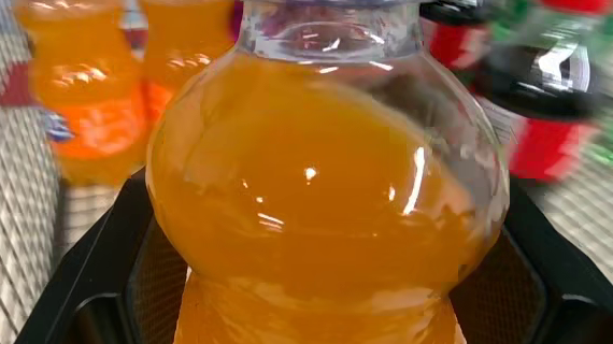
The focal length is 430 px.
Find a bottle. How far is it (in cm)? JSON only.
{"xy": [282, 181], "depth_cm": 5.9}
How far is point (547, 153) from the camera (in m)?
0.210
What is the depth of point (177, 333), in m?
0.082
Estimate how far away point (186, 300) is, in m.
0.079
